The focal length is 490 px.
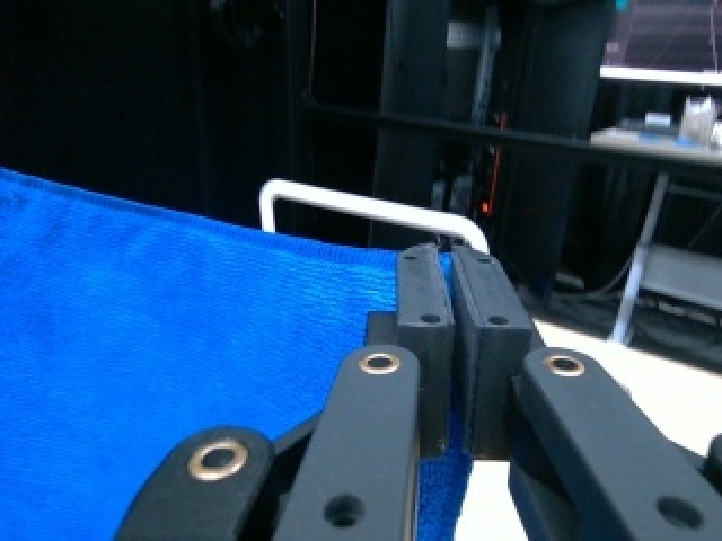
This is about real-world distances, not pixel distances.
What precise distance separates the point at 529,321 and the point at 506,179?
2.115 metres

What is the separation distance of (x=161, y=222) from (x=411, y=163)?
4.936 feet

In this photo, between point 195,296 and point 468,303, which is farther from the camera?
point 195,296

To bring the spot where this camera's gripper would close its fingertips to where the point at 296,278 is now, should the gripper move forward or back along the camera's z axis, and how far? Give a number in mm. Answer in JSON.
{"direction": "forward", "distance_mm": 46}

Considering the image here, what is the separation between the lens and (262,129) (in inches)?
63.44

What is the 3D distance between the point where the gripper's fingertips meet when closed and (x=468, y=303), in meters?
0.028

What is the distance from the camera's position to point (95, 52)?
121.9 centimetres

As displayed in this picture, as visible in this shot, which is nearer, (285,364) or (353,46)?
(285,364)

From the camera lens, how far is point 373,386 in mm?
66

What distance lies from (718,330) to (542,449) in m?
2.153

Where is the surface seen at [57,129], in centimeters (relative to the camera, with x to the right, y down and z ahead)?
(-71.3, -33.4, 121.7)

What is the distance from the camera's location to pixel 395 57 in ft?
4.966

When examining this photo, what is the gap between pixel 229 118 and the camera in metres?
1.519

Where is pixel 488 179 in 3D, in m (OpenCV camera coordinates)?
(0.562, -0.402, 2.116)

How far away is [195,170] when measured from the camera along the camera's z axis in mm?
1491

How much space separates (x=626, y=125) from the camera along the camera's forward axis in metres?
1.276

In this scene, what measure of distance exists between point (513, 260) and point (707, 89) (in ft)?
3.031

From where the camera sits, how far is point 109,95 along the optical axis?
1.269 meters

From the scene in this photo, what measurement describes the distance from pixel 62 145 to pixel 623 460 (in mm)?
1430

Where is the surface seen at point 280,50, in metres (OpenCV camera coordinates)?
(-0.242, -0.672, 1.519)

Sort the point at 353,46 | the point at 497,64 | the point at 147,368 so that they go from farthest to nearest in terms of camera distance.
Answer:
the point at 497,64
the point at 353,46
the point at 147,368

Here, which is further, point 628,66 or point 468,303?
point 628,66

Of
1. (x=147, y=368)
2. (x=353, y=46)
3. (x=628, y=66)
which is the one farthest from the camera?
(x=353, y=46)

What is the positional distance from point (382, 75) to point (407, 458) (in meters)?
1.570

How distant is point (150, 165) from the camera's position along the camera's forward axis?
4.566ft

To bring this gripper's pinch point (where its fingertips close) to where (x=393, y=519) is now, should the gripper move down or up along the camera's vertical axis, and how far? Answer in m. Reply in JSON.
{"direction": "down", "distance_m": 0.017}

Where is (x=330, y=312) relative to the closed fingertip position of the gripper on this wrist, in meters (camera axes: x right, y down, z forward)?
(-0.028, 0.006, 0.040)
